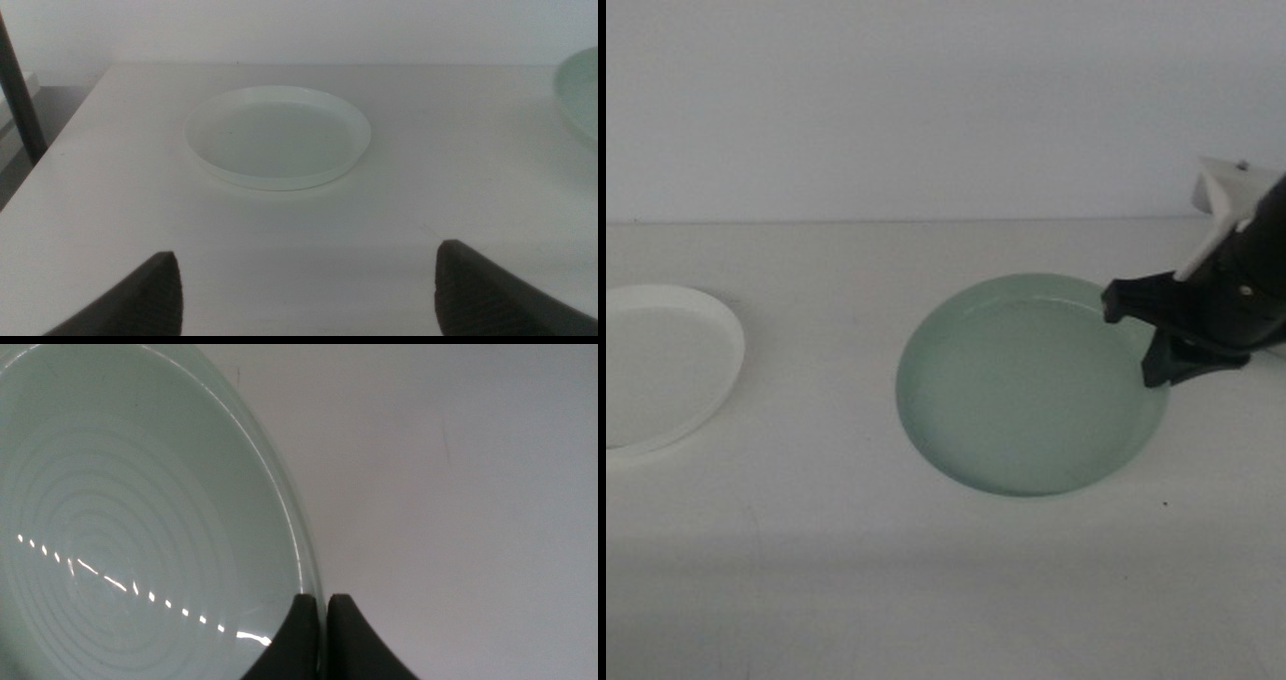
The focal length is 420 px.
the dark post seen at [19, 93] separation from fingertips: 37 cm
